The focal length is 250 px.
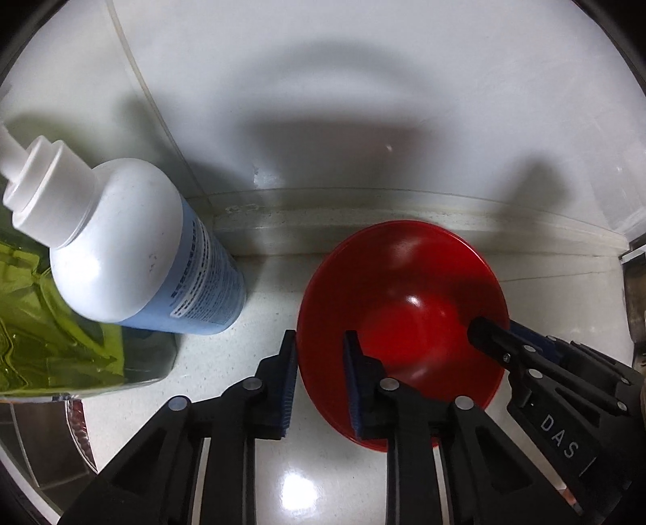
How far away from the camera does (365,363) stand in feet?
0.292

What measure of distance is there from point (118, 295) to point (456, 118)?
147 millimetres

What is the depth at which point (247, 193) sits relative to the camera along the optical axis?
132 mm

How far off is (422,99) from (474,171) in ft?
0.210

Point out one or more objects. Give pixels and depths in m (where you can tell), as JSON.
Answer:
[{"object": "white-and-blue pump bottle", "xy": [133, 250], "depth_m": 0.061}, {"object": "green dish soap bottle", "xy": [45, 335]}, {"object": "back wall", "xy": [323, 101], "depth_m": 0.077}, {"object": "white countertop", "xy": [263, 295], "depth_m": 0.182}]

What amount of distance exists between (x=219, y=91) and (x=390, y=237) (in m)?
0.115

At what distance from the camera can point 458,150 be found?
100 millimetres

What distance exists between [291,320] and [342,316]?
4.6cm

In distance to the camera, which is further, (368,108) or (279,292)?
(279,292)

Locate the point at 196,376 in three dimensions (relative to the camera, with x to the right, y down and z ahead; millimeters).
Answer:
(-95, 78, 161)

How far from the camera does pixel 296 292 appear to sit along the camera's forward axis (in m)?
0.184

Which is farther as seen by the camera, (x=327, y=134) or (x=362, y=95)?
(x=327, y=134)

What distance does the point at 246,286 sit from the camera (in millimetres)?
183

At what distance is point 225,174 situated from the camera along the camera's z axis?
0.114 m

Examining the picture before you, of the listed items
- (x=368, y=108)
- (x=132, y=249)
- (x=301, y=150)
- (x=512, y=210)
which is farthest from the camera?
(x=512, y=210)

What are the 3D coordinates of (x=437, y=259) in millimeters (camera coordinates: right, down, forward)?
(74, -9, 144)

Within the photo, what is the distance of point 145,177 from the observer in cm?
6.6

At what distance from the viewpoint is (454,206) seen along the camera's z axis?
0.485 ft
